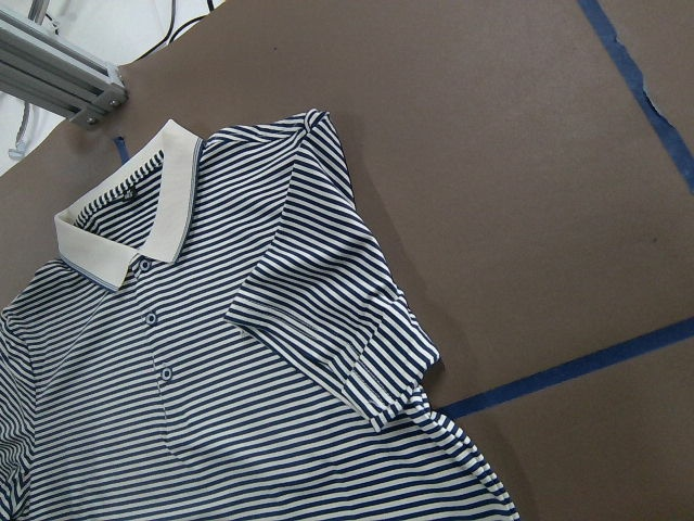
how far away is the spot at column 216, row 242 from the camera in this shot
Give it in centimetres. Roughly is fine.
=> 43 centimeters
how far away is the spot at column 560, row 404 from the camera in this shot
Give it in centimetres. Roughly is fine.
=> 30 centimeters
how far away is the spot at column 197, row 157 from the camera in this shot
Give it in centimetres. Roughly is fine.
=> 43 centimeters
